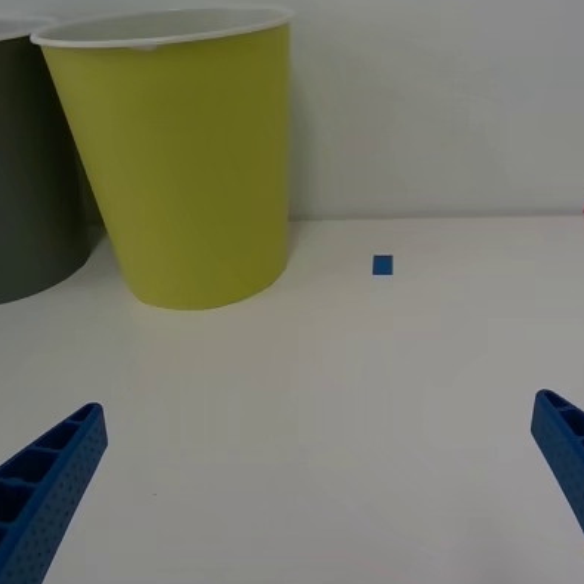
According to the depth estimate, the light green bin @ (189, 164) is 43.4 cm from the camera.
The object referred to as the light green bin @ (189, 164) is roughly 28.0 cm long.
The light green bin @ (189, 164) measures 16.5 cm across.
